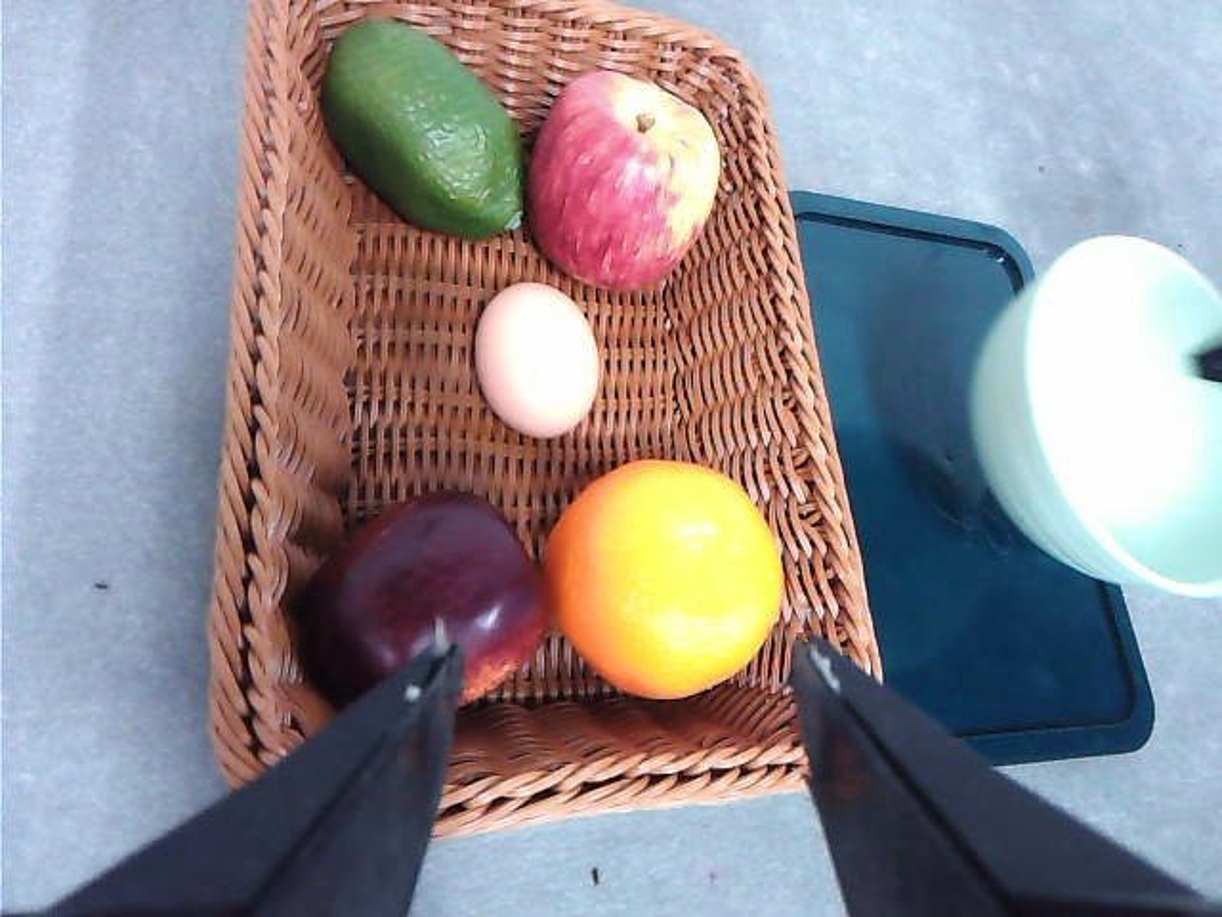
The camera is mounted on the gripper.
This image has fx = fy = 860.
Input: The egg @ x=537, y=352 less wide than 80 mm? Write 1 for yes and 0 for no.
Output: 1
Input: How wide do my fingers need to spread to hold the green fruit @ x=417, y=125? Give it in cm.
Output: Roughly 5.6 cm.
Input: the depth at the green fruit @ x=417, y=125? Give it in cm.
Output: Roughly 29.7 cm.
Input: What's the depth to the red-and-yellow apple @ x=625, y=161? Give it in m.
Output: Roughly 0.299 m.
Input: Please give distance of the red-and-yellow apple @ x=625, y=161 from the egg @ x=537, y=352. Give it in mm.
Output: Roughly 73 mm.
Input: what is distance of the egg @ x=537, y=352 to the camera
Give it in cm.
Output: Roughly 29.5 cm.
